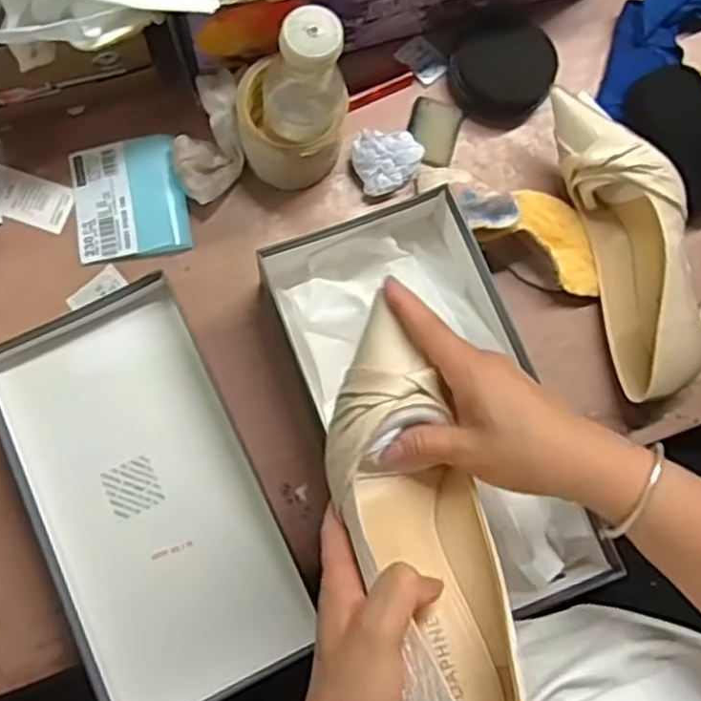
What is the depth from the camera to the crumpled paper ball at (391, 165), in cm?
64.4
